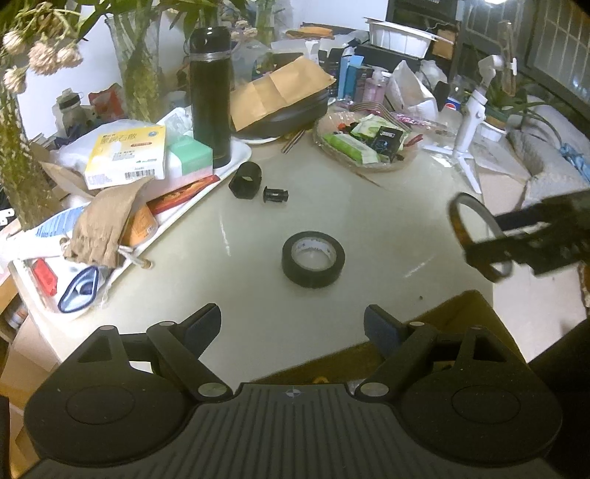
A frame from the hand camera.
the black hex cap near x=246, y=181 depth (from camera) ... 385 millimeters
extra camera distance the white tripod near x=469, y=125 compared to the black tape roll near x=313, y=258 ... 140 millimeters
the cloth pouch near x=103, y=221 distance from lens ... 251 millimeters
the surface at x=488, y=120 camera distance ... 1201 millimeters
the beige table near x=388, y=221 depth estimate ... 397 millimeters
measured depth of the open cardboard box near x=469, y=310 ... 229 millimeters
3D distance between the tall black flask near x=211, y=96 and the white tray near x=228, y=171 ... 126 millimeters
